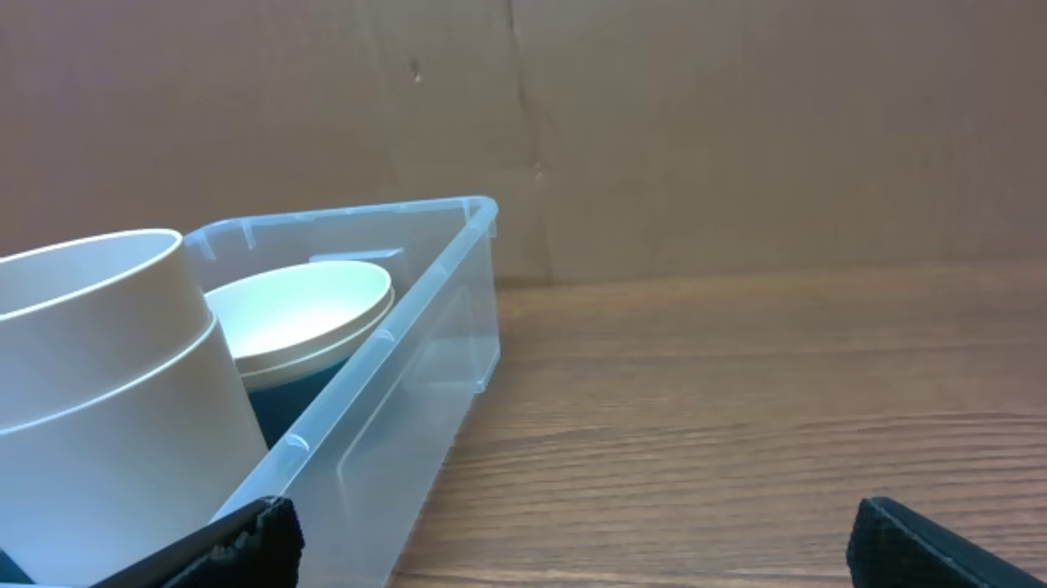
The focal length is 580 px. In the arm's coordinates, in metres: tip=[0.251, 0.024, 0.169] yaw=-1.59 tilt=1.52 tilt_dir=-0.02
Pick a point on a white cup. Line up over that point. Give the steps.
White cup: pixel (125, 467)
Where the gripper would land: below the image
Gap right in the image ~ -0.143 m
Gap up in the image ~ 0.070 m
Image right, in the arm's axes = (cos(yaw), sin(yaw)) = (cos(-1.59), sin(-1.59)) = (-0.019, -1.000)
Image up, in the arm's axes = (-sin(yaw), cos(yaw)) = (1.000, -0.019)
Move = gap right * image right + gap up * image up = -0.143 * (-0.019, -1.000) + 0.070 * (1.000, -0.019) = (0.073, 0.142) m
New position = tip + move = (0.251, 0.024) + (0.073, 0.142) = (0.324, 0.166) m
Distance to move = sqrt(0.073**2 + 0.142**2) = 0.160 m
Lined up already (within 0.02 m)? 0.160 >= 0.02, so no
